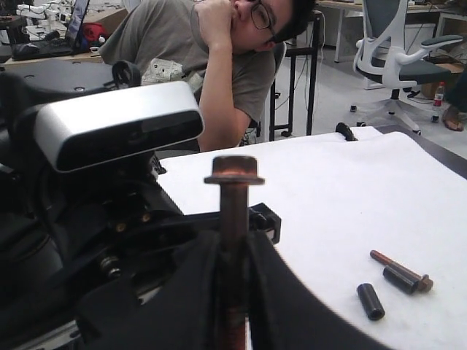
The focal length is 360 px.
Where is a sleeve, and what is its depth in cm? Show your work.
Location: (252, 83)
Opposite edges: (242, 110), (263, 52)
Size in the image = √((263 - 242)² + (110 - 52)²) = 62 px
Actual size ≈ 15.1 cm
Depth = focal length × actual size / size in the image = 360 × 15.1 / 62 = 87.7 cm
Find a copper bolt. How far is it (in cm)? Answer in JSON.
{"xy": [425, 284], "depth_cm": 39.0}
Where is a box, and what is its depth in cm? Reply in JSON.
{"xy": [428, 89], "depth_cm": 309.2}
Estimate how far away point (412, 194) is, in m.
0.569
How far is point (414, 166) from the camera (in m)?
0.646
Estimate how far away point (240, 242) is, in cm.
10.5
